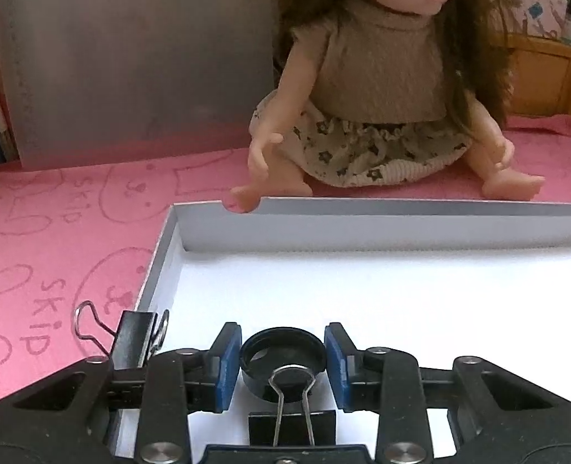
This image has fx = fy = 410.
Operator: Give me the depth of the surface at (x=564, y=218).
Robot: Estimated at 219 mm.
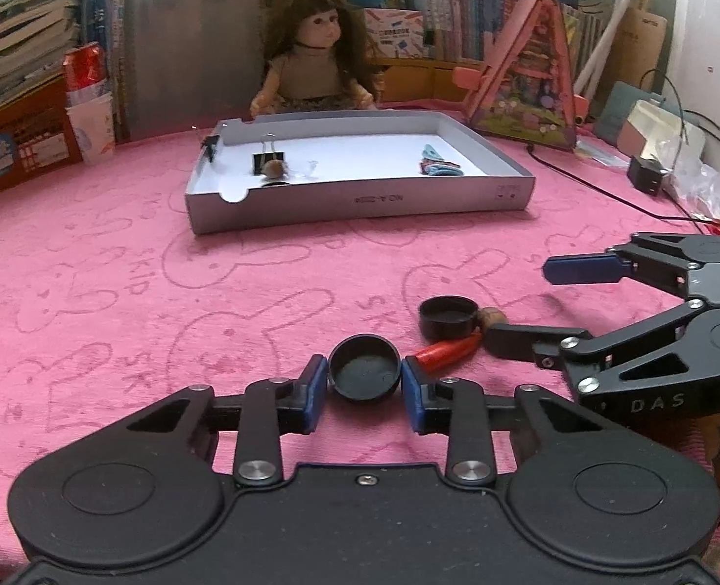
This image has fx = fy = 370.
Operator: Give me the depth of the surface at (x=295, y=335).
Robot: Estimated at 196 mm.
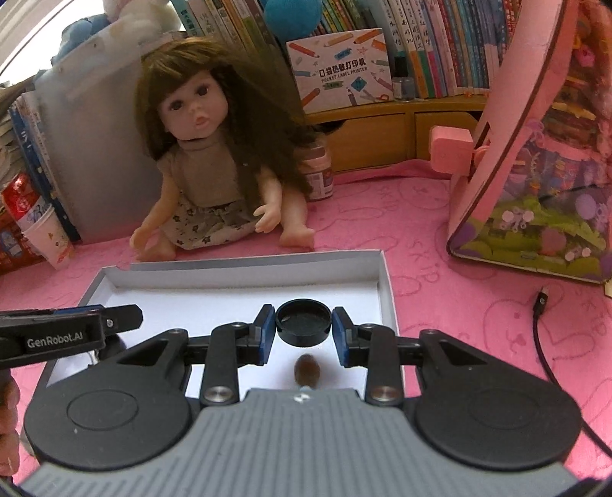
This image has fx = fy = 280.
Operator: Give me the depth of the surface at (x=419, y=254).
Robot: Estimated at 244 mm.
